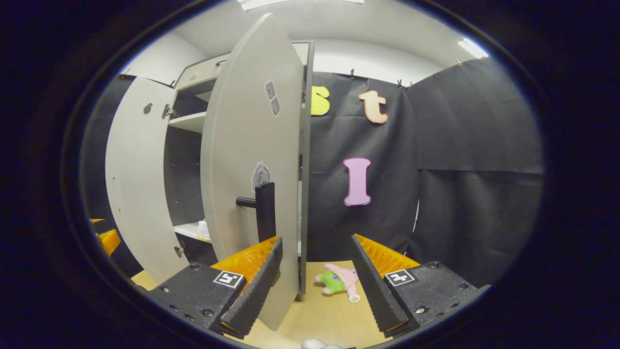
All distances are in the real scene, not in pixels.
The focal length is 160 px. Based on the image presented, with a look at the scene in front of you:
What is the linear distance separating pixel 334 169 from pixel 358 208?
310mm

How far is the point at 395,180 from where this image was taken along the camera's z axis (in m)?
0.899

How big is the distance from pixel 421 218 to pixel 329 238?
64.9 cm

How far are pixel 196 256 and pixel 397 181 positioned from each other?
122.3 centimetres

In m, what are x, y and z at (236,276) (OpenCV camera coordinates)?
(-0.044, 0.065, 0.065)

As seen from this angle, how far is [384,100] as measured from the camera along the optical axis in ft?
2.845

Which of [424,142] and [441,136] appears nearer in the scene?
[441,136]

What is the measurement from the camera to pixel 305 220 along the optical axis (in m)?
0.372

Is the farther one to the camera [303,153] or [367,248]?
[303,153]

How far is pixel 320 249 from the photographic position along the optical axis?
0.934 meters

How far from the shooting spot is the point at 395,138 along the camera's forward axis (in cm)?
88.9

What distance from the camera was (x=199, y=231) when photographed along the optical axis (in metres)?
0.367

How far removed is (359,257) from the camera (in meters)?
0.110

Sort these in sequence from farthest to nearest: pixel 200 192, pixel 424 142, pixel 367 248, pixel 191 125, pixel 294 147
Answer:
pixel 424 142 → pixel 200 192 → pixel 191 125 → pixel 294 147 → pixel 367 248

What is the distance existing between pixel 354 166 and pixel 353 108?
0.433 metres

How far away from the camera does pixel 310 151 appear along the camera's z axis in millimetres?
924

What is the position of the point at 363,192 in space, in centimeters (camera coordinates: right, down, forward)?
(31.9, 10.0, 91.8)

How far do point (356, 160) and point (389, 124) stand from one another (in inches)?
14.66

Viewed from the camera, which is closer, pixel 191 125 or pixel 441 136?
pixel 191 125

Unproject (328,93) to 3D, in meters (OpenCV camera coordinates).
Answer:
(0.109, -0.647, 0.893)

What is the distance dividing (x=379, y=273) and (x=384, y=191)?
934 millimetres

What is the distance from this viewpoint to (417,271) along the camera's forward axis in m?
0.061

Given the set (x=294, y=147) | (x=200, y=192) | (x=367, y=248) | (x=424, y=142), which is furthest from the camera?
(x=424, y=142)
